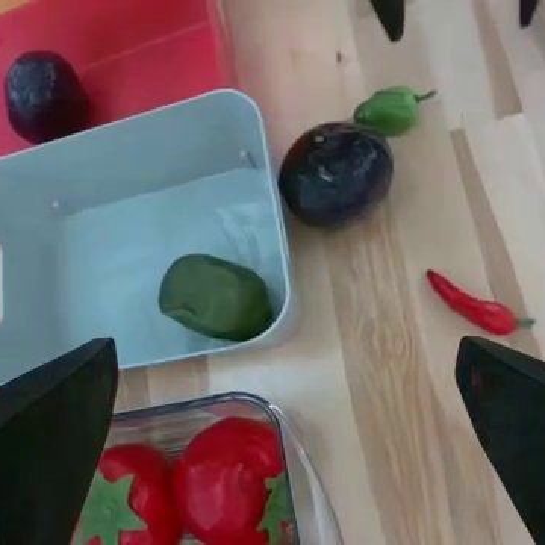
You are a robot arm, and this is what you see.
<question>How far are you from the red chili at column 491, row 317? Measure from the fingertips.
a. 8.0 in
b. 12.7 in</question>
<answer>a</answer>
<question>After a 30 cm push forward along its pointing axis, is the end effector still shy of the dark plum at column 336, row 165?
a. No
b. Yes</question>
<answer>a</answer>
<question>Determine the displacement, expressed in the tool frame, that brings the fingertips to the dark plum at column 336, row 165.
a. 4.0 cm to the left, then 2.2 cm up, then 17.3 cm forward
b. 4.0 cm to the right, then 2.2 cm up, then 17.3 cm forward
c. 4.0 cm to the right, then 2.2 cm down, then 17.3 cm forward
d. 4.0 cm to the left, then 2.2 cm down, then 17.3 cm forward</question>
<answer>b</answer>
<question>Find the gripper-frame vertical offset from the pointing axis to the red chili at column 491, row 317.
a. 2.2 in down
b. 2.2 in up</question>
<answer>a</answer>
